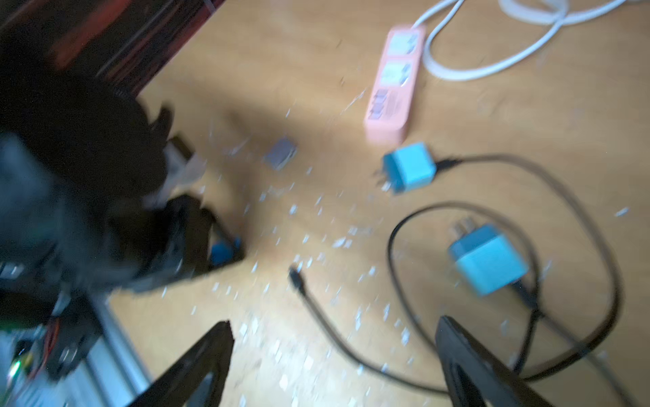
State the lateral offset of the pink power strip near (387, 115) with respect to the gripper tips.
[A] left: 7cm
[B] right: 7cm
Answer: [B]
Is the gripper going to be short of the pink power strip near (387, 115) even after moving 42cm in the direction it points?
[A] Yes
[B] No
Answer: [B]
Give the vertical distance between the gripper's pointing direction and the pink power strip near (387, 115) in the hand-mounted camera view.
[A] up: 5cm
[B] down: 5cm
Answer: [A]
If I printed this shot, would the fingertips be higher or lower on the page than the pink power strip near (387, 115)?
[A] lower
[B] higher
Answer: [A]
